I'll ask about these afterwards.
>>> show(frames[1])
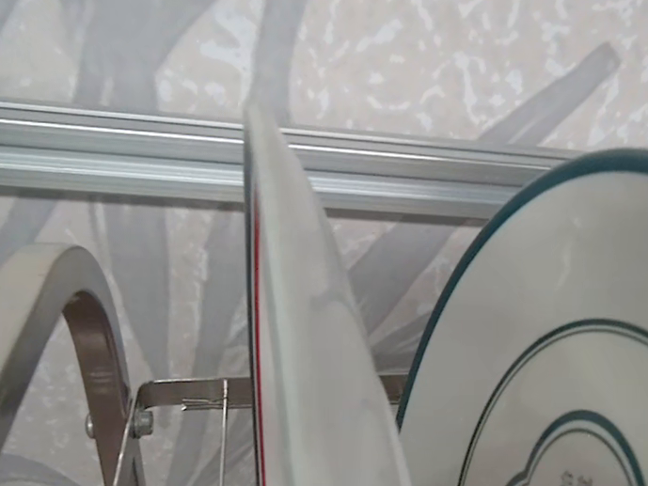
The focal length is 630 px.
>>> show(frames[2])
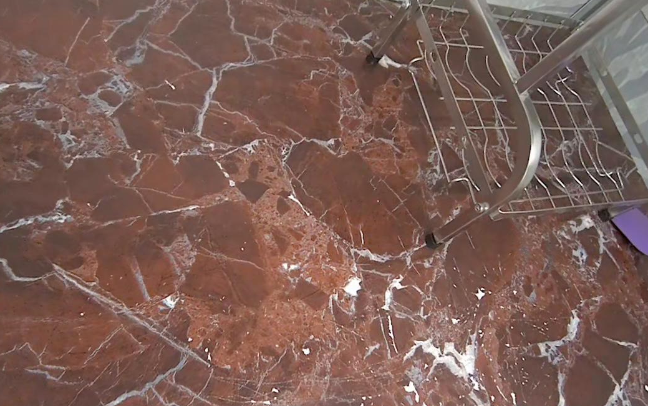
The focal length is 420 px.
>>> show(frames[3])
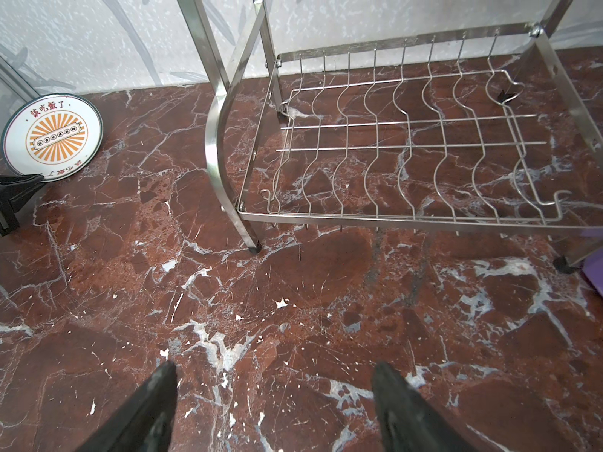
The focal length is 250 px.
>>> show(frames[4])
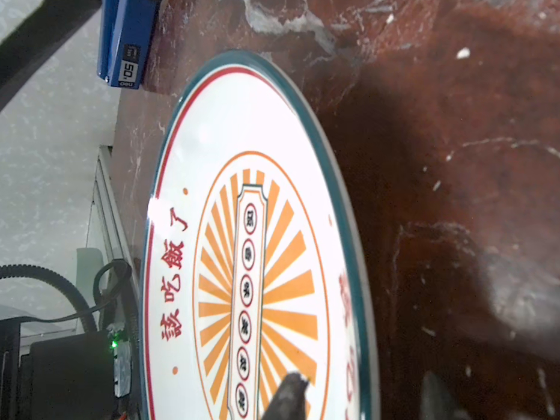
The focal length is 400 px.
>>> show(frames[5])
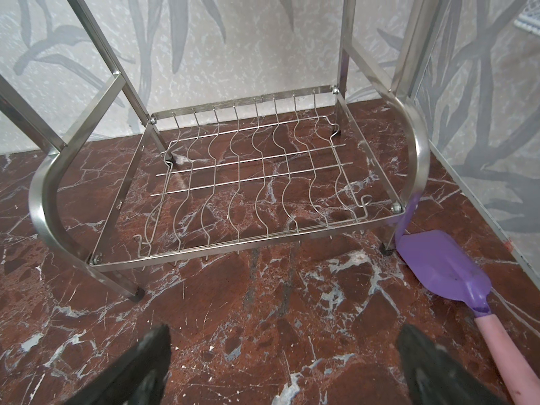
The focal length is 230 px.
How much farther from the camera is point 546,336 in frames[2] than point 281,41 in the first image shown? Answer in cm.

16.5

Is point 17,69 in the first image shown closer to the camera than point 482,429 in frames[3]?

Nope.

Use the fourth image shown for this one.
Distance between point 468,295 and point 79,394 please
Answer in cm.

30.9

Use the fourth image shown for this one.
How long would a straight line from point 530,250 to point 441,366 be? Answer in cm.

3.7

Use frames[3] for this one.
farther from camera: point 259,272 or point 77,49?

point 77,49

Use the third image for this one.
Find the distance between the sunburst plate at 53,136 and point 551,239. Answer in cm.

77.2

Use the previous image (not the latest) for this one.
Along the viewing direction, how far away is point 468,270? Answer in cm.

9.2

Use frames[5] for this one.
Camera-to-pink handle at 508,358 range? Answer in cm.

17.7

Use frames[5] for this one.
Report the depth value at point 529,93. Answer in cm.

26.6

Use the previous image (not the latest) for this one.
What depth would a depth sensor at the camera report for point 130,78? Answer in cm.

38.3

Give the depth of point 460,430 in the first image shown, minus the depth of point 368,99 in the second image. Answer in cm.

-32.0

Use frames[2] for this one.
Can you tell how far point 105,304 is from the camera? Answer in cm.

30.1

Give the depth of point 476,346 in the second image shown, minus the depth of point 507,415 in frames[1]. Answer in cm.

26.9

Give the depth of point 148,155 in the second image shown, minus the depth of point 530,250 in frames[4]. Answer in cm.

28.8

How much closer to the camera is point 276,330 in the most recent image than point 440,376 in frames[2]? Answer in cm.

17.4

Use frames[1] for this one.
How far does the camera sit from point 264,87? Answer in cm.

34.1

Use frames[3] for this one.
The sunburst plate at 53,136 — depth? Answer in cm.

44.5

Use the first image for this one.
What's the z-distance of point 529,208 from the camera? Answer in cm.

16.4

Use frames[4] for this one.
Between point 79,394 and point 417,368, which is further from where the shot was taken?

point 79,394

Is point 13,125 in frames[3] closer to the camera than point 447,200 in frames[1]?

Nope.

